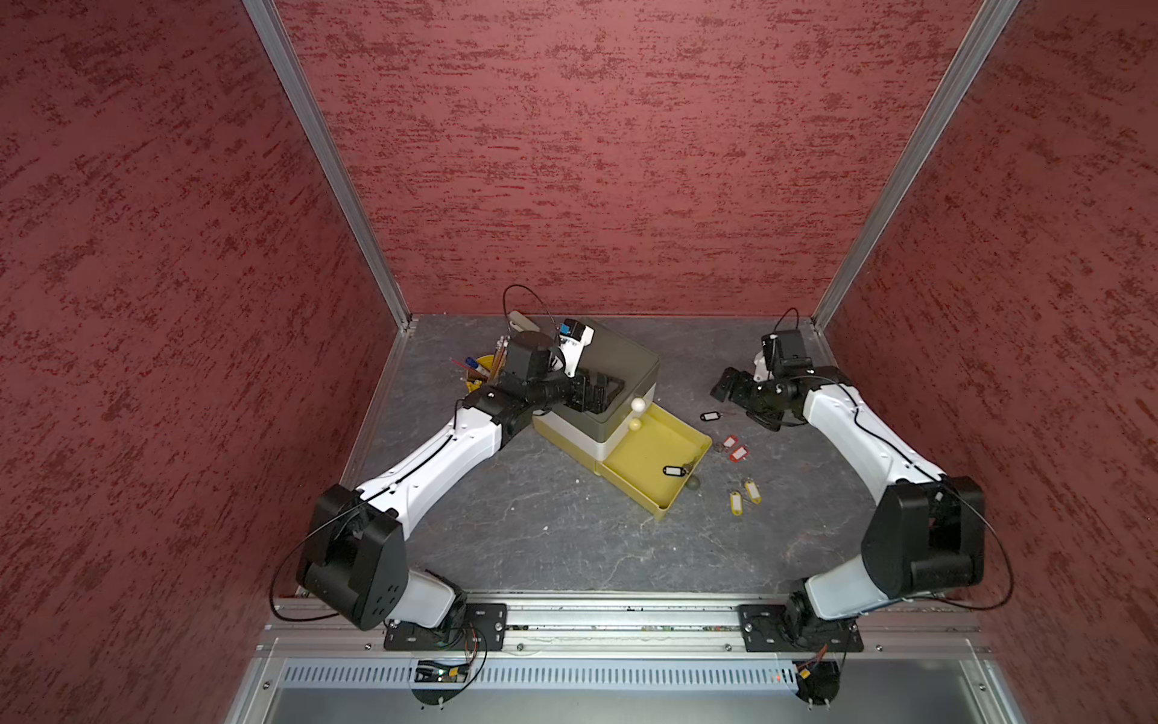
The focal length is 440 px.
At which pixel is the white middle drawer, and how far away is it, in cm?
(568, 428), 85.1 cm
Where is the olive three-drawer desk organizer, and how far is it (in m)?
(590, 437), 0.829 m
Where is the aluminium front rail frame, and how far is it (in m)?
(553, 642), 0.744 m
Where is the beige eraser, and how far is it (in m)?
(517, 320), 1.184 m
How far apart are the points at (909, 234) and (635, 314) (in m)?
0.66
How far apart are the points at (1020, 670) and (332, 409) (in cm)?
132.1
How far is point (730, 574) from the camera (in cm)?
81.7
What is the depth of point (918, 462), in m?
0.48
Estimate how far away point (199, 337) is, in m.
0.62
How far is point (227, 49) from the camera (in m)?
0.67
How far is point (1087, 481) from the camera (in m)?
0.60
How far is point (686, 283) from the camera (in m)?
1.19
